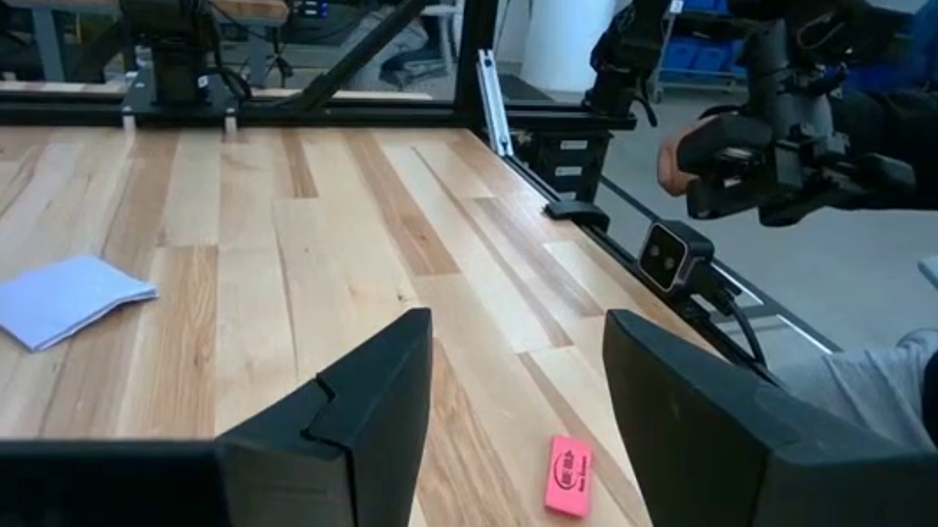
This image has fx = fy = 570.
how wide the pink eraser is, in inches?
0.8 inches.

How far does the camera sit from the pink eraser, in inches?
11.1 inches.

